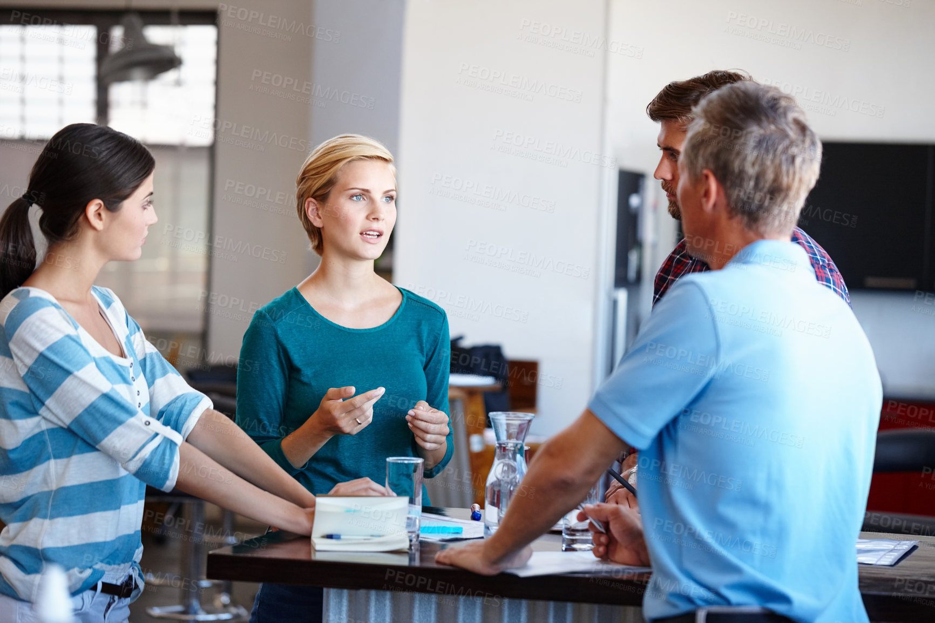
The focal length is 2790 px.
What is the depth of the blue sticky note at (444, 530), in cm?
442.7
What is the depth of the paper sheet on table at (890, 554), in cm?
444.5
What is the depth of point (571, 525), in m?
4.406
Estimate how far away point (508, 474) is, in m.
4.368
